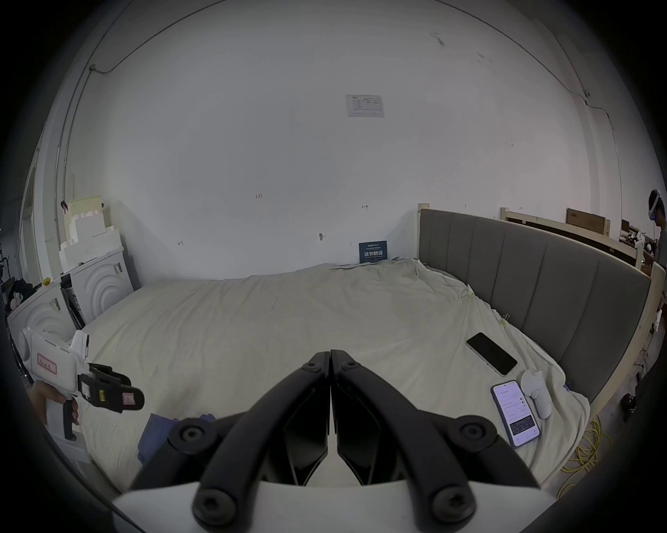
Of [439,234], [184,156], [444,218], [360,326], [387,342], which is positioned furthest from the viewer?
[184,156]

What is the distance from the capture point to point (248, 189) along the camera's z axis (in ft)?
3.375

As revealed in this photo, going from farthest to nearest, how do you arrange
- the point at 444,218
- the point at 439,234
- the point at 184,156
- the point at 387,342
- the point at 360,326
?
the point at 184,156, the point at 439,234, the point at 444,218, the point at 360,326, the point at 387,342

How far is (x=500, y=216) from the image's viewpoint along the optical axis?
1163 millimetres

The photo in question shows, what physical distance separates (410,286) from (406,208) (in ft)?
1.898

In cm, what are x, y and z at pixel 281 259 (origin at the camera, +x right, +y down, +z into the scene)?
(-31.9, -4.7, 117.0)

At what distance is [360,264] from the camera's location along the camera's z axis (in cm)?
113.3

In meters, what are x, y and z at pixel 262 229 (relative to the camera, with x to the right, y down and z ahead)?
(-0.420, -0.220, 1.109)

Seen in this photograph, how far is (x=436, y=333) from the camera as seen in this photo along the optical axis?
0.483m

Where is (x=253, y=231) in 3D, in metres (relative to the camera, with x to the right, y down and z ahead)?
(-0.480, -0.210, 1.108)

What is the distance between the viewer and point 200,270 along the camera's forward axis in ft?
3.782

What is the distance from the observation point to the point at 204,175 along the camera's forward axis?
966 mm

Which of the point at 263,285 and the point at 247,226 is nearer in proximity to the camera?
the point at 263,285

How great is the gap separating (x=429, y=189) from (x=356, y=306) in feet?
2.982

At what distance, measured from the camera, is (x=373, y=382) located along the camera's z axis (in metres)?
0.071

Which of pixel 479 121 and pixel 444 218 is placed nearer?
pixel 444 218

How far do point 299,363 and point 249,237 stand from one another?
0.893m

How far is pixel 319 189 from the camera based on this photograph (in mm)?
1064

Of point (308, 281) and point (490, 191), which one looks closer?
point (308, 281)

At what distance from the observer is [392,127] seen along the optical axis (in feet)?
3.145

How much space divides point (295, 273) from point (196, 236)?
72.3cm

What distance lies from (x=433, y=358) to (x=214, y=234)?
1280 mm

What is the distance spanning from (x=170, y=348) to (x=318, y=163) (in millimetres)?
1109
